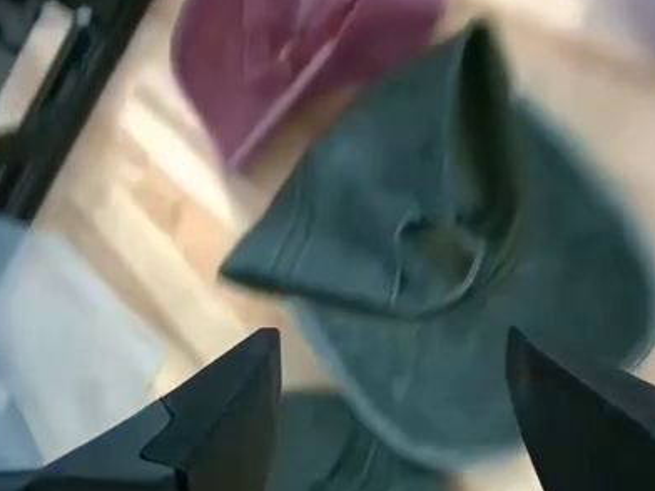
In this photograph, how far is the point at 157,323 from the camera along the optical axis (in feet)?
1.435

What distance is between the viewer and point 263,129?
343 mm

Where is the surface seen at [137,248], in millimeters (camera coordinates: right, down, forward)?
(-160, 2, 469)

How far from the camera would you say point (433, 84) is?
281 mm

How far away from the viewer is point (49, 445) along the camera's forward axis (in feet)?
1.588

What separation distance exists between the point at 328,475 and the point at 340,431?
2.7 cm

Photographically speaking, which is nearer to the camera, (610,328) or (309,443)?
(610,328)

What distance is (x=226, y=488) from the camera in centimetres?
7.0

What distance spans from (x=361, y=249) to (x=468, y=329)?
3.00 inches

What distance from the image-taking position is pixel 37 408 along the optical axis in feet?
1.656

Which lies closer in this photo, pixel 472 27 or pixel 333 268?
pixel 472 27

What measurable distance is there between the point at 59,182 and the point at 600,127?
0.496m

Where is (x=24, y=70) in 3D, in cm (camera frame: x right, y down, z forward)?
(-33.8, -19.5, 62.4)

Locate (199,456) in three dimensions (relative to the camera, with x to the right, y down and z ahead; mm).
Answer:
(-14, 24, 61)

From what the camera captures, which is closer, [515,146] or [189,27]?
[515,146]

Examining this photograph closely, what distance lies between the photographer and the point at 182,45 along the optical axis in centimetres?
41.9

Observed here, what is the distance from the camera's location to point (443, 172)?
28.4cm

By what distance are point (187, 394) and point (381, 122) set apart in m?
0.260

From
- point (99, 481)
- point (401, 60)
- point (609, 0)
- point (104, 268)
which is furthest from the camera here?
point (104, 268)

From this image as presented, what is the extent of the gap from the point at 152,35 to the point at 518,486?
477mm

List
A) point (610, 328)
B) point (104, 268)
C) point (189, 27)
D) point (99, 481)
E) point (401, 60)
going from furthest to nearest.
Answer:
point (104, 268) → point (189, 27) → point (401, 60) → point (610, 328) → point (99, 481)

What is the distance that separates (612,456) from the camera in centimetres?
6.9

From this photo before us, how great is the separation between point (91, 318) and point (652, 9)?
471mm
